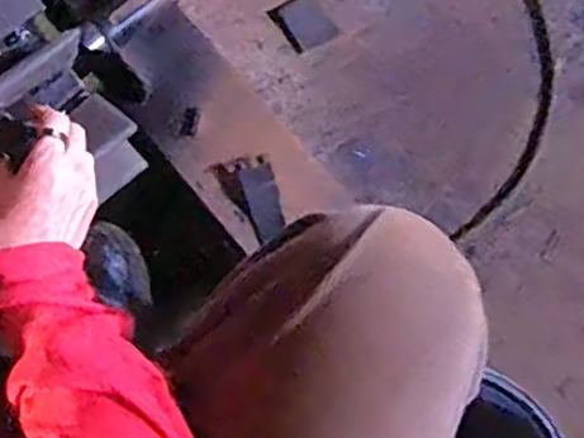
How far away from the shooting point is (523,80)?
99.3 cm

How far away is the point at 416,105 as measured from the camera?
0.982 metres

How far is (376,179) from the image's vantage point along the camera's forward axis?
0.930 metres

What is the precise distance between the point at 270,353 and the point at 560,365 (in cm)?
58.8

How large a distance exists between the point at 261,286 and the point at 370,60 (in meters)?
0.573

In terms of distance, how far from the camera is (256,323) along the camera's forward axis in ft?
1.502

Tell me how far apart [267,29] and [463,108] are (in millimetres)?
247

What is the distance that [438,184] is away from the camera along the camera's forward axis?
3.103ft

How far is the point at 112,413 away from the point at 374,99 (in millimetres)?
615

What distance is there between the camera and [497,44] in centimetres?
100.2

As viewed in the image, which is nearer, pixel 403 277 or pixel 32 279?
pixel 403 277

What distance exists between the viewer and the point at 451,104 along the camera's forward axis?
987 mm

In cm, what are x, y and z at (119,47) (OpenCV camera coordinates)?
(-15.0, -14.9, 67.5)

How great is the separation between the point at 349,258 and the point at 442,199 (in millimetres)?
512

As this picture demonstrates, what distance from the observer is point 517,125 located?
0.980 m

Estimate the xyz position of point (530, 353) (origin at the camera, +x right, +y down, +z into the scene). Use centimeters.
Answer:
(24.7, 13.8, 94.7)

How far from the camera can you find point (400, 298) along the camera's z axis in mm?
446

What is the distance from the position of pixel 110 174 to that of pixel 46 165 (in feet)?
0.445

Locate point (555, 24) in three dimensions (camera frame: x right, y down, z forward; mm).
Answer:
(316, -240, 1022)
